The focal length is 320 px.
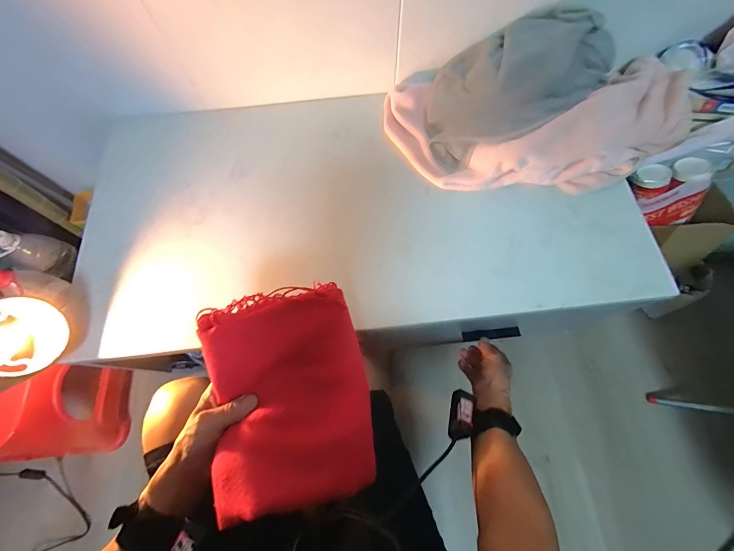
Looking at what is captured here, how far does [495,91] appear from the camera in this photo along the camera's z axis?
53.9 centimetres

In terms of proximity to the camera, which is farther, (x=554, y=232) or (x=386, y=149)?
(x=386, y=149)

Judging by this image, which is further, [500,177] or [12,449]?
[12,449]

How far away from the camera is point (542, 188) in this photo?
58.8 cm

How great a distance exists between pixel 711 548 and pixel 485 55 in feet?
4.078

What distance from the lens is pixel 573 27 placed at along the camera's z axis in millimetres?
532

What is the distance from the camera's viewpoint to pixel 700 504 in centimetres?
81.0

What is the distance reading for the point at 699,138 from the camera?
57.2 cm

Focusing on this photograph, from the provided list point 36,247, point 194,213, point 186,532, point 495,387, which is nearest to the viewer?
point 186,532

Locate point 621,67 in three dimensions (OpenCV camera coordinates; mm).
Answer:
(523, -428, 653)

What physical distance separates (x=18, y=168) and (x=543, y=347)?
139.1 cm

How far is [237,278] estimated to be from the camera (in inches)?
21.98

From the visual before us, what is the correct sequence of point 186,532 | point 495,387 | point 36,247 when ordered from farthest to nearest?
point 36,247
point 495,387
point 186,532

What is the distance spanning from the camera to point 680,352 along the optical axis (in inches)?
41.71

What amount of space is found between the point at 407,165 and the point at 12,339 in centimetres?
70.8

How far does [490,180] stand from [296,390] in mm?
476

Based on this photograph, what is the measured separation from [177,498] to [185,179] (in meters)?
0.524

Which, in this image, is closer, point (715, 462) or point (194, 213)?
point (194, 213)

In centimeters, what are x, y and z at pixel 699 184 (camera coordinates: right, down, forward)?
(62.8, -17.2, 60.1)

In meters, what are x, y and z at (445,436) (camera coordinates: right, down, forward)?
(0.201, 0.414, 0.815)

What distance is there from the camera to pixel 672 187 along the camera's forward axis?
60.7 centimetres

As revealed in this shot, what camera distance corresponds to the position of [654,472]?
2.872ft

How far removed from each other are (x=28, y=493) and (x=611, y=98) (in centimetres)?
159.4
